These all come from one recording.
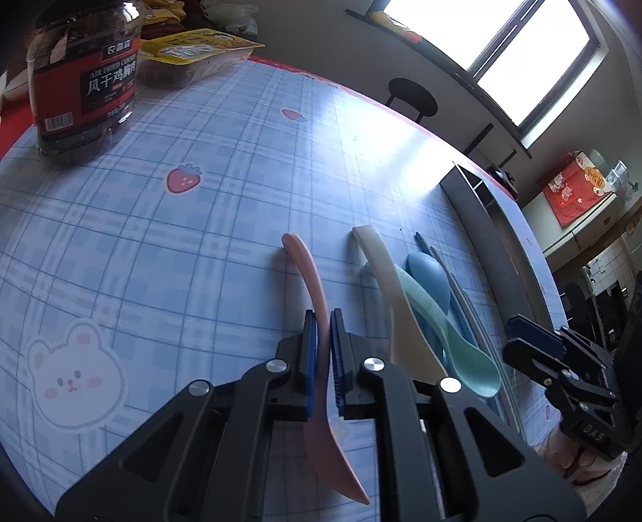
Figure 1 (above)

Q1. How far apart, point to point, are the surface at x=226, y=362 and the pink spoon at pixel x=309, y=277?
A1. 6.0 cm

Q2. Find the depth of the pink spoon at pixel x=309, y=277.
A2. 12.8 cm

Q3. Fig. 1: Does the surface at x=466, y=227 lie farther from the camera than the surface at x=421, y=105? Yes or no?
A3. No

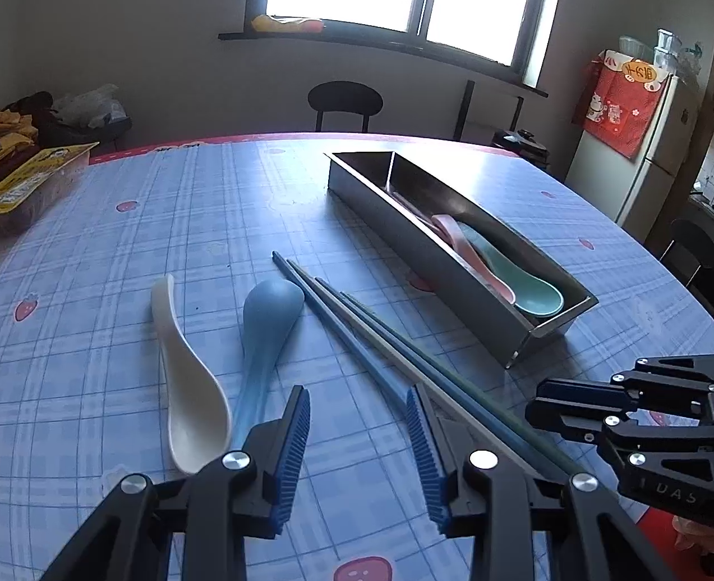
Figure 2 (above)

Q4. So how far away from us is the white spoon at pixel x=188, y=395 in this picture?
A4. 14.8 cm

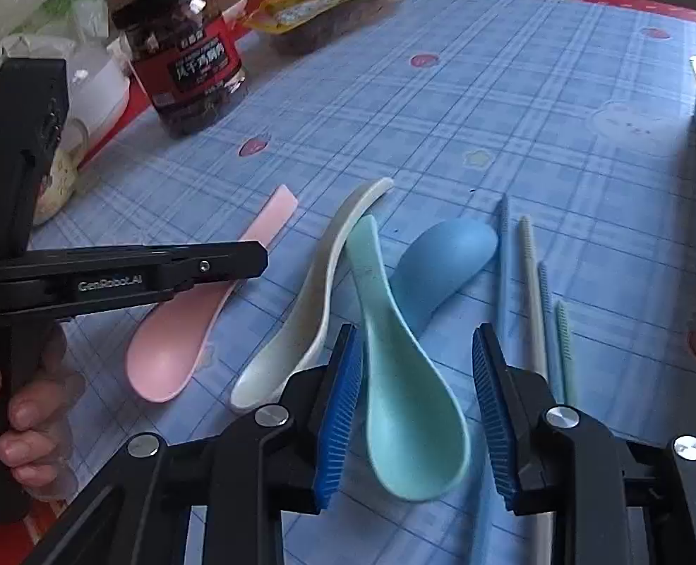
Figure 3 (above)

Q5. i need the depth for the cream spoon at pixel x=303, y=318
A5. 19.8 cm

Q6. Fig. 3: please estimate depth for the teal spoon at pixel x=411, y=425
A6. 15.1 cm

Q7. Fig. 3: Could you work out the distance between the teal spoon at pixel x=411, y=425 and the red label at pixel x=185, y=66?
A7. 33.2 cm

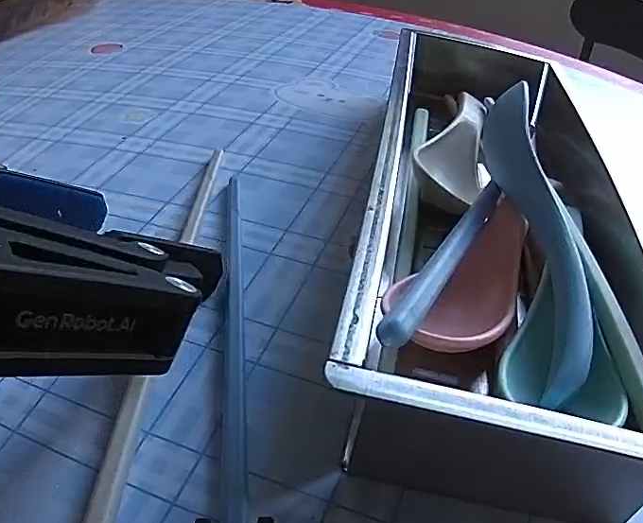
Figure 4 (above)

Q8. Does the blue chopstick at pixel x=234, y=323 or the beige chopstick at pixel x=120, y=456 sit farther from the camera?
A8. The blue chopstick

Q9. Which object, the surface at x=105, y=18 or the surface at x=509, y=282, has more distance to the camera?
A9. The surface at x=105, y=18

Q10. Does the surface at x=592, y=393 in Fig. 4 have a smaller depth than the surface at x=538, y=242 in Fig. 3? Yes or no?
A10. Yes

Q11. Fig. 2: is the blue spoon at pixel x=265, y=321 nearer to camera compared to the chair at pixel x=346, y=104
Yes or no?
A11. Yes

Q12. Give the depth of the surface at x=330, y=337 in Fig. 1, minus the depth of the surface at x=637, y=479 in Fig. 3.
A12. 4.8 cm

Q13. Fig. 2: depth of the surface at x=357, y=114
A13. 120.1 cm

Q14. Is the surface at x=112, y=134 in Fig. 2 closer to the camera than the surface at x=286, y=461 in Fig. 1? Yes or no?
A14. No

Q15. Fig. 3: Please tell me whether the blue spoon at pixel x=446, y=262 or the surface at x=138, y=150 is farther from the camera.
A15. The surface at x=138, y=150

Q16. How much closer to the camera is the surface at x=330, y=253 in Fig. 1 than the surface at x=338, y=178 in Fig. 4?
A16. 9.4 cm

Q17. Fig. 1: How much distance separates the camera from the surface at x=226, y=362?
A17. 10.2 cm

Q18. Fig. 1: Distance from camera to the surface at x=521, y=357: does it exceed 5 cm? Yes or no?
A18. Yes

